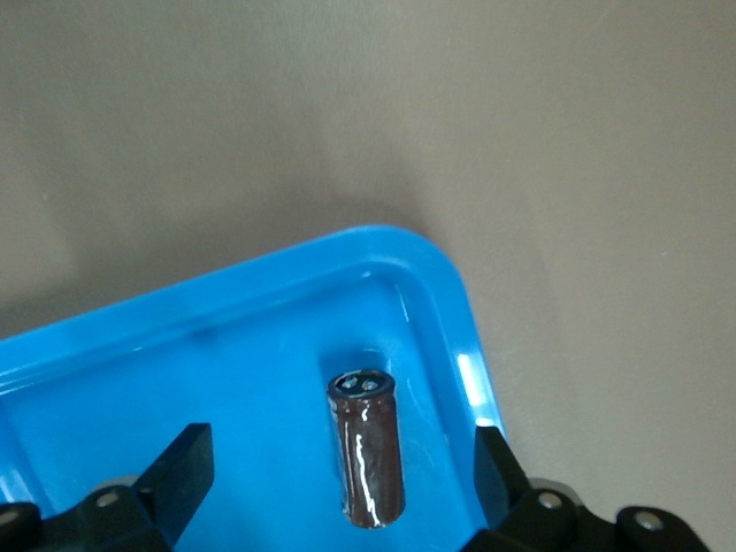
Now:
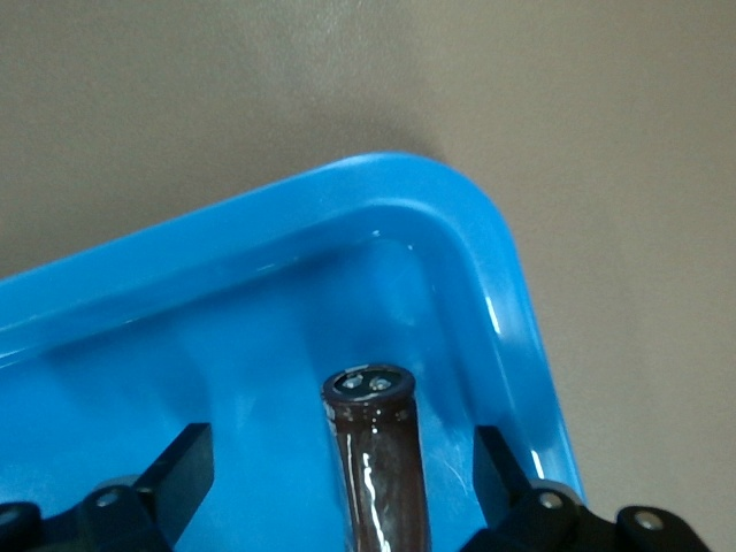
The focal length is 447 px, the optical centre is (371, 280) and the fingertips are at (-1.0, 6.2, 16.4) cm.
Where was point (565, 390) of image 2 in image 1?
[509, 391]
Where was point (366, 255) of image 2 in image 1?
[359, 292]
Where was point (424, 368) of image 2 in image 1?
[402, 375]
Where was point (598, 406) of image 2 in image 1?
[535, 403]
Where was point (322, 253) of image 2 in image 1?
[324, 291]
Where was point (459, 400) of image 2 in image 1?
[428, 399]
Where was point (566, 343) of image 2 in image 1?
[512, 359]
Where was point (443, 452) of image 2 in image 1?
[416, 436]
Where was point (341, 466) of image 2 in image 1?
[340, 444]
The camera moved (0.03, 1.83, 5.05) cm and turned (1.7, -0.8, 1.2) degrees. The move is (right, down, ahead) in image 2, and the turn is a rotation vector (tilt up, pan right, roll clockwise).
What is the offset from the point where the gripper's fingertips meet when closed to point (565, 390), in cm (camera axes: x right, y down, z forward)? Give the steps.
Match in image 1: (509, 391)
Lens distortion: small
Corrected for the turn = (509, 391) rotated by (-1.7, 0.8, -1.2) degrees = (519, 403)
Disparity in x = 519 - 565 = -46 px
Pixels from centre = 519 - 371 = 148 px
Depth = (focal length * move right - pixels from centre * move ahead) / disparity = (447 * 0.03 - 148 * 5.05) / (-46) = (13.41 - 747.4) / (-46) = -733.99 / (-46) = 16.0 cm
Right of the camera = (x - centre x) * depth / focal length = (565 - 371) * 16.0 / 447 = 6.9 cm
Down from the camera = (y - centre y) * depth / focal length = (390 - 280) * 16.0 / 447 = 3.9 cm
From the fingertips = (right, down, depth) - fingertips = (6.9, 3.9, 16.0) - (-1.0, 6.2, 16.4) = (7.9, -2.3, -0.4) cm
Between the fingers? no
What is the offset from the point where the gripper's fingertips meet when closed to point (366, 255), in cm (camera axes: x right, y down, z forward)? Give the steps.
Match in image 1: (359, 292)
Lens distortion: small
Corrected for the turn = (359, 292) rotated by (-1.7, 0.8, -1.2) degrees = (366, 305)
Disparity in y = 305 - 255 = 50 px
Pixels from centre = 305 - 280 = 25 px
Depth = (focal length * move down - pixels from centre * move ahead) / disparity = (447 * 1.83 - 25 * 5.05) / 50 = (818.01 - 126.25) / 50 = 691.76 / 50 = 13.8 cm
Right of the camera = (x - centre x) * depth / focal length = (366 - 371) * 13.8 / 447 = -0.2 cm
Down from the camera = (y - centre y) * depth / focal length = (255 - 280) * 13.8 / 447 = -0.8 cm
From the fingertips = (right, down, depth) - fingertips = (-0.2, -0.8, 13.8) - (-1.0, 6.2, 16.4) = (0.8, -7.0, -2.6) cm
Between the fingers? no
